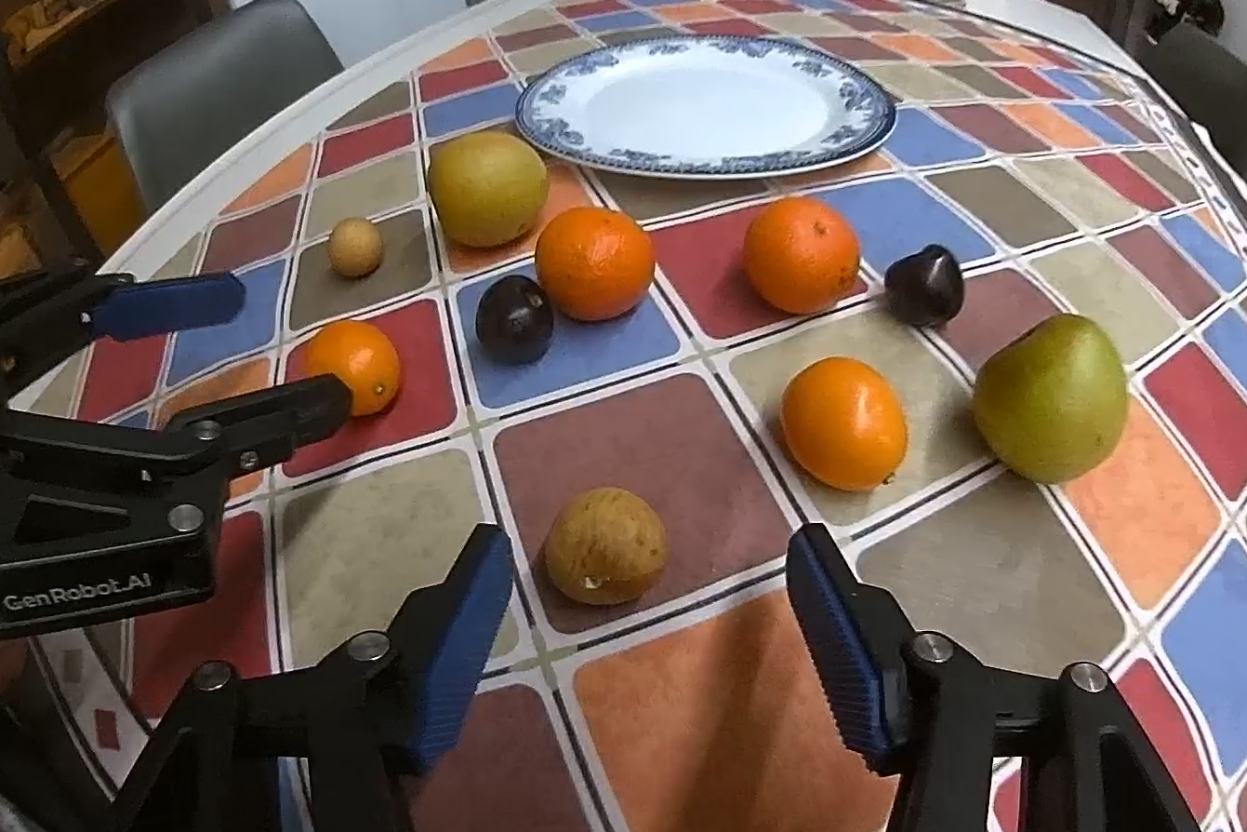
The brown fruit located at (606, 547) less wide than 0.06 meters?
yes
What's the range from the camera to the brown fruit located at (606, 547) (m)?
0.12
